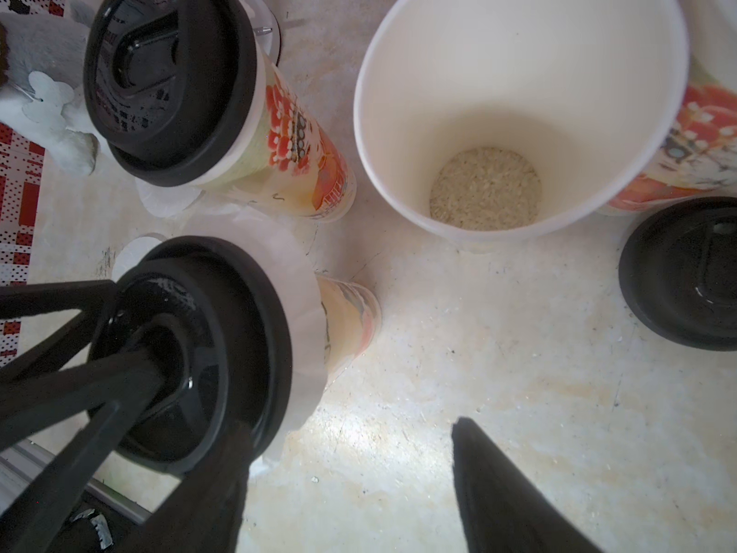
Question: Which is farther away in this picture, the surface at (547,428) or the surface at (19,538)?
Answer: the surface at (547,428)

Question: What's the depth to the surface at (336,187)?
Answer: approx. 24.8 cm

Question: Find the depth of the surface at (190,318).
Answer: approx. 10.7 cm

Question: How much is the distance from the surface at (19,538) to the surface at (146,421)?
Answer: approx. 3.8 cm

Question: Tell me how far it is between the surface at (336,187) and the surface at (541,301).
Answer: approx. 17.7 cm

